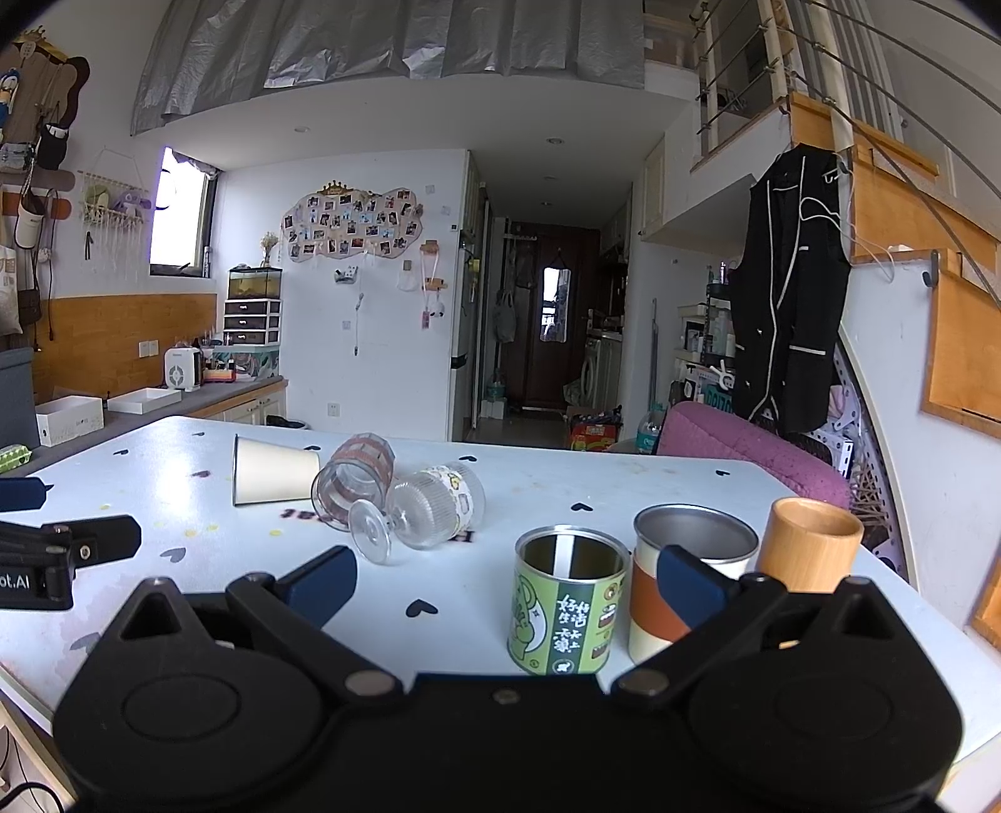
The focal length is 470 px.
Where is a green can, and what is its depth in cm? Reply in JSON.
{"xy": [595, 563], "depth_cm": 30.8}
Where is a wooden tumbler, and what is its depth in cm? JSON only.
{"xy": [811, 540], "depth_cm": 23.0}
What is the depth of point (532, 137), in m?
2.088
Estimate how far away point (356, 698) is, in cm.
5.2
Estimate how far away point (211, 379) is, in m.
2.246
